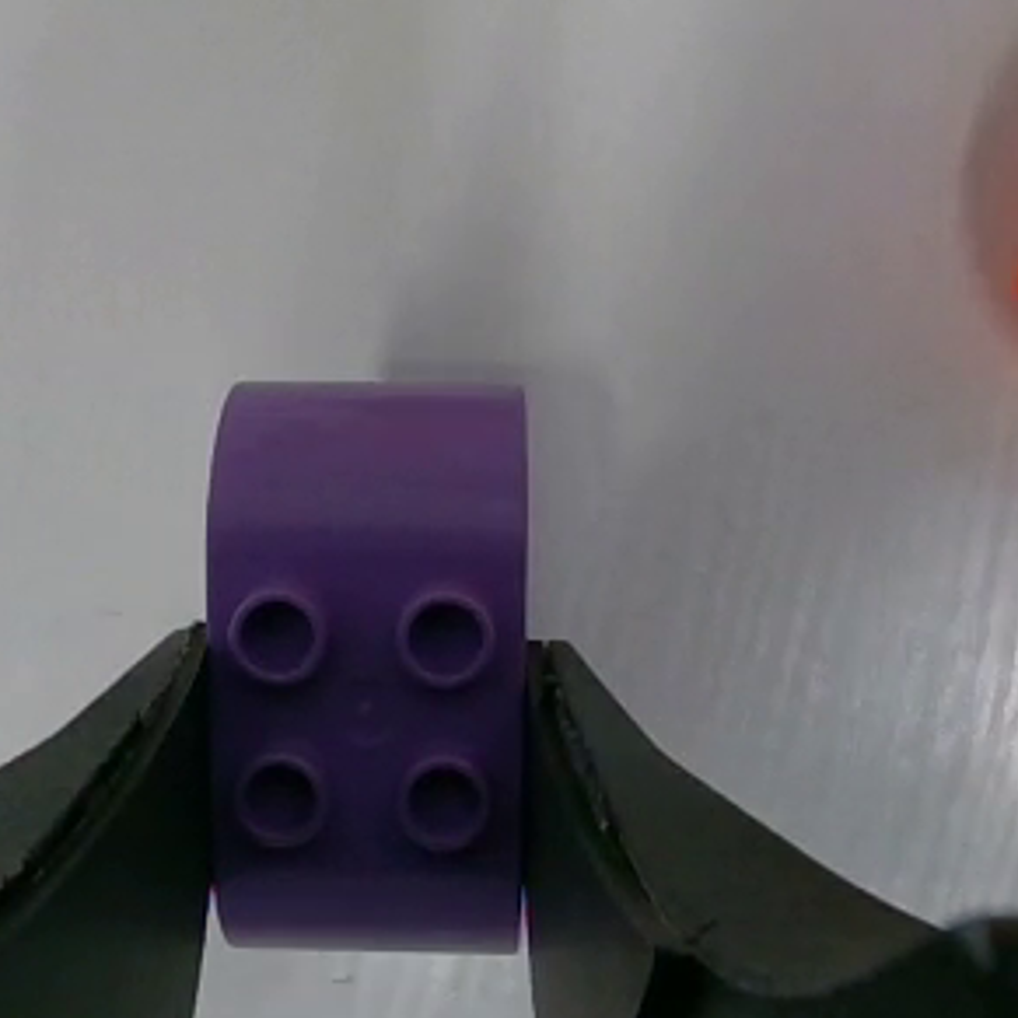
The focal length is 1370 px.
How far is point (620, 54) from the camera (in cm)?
18.9
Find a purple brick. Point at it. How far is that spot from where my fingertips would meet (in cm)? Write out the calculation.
Where the fingertips would meet: pixel (371, 668), depth ≈ 14.9 cm
Purple brick: pixel (372, 673), depth ≈ 13.1 cm
Forward = object depth − fingertip depth = 13.1 − 14.9 = -1.8 cm
Right of the fingertips ≈ 0.1 cm
Down from the fingertips ≈ -0.2 cm
Total distance = √(forward² + right² + down²) = √((-1.8)² + 0.1² + (-0.2)²) = 1.8 cm
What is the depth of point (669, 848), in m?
0.09
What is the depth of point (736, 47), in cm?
18.6
